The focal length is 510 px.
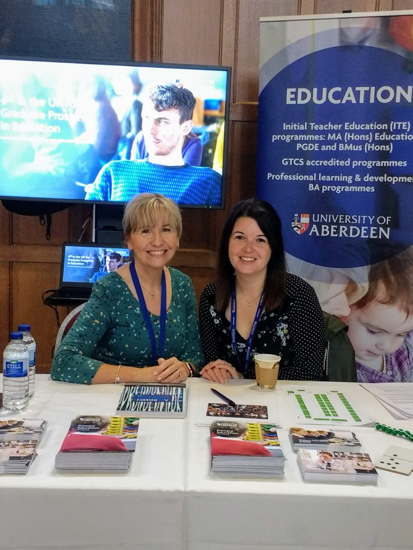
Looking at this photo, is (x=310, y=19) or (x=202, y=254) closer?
(x=310, y=19)

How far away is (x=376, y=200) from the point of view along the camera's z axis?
2.70 m

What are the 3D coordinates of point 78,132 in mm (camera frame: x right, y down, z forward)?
(-697, -774, 2759)

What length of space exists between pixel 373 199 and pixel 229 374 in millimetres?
1517

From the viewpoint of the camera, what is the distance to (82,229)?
125 inches

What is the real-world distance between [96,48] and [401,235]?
6.89 feet

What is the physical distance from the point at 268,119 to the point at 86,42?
49.3 inches

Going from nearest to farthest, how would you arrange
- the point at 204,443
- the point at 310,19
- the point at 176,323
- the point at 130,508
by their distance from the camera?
the point at 130,508
the point at 204,443
the point at 176,323
the point at 310,19

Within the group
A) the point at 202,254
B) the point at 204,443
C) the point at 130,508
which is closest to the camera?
the point at 130,508

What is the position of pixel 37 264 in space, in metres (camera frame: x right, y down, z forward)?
(-1.06, -0.07, 3.19)

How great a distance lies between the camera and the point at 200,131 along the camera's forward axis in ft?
9.14

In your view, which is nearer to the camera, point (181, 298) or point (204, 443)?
point (204, 443)

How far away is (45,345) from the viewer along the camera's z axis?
3250mm

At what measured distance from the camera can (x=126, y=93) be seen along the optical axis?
2726mm

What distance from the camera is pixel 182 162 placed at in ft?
9.15

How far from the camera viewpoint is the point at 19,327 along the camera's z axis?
1.39 meters

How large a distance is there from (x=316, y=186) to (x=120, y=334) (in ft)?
4.94

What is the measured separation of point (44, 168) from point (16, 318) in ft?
3.34

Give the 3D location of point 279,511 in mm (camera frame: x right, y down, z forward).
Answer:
(133, 432, 937)

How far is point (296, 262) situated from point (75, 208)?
1.40 metres

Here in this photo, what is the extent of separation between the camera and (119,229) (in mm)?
2973

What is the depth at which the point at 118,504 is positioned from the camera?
0.93 m

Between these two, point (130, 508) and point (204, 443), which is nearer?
point (130, 508)
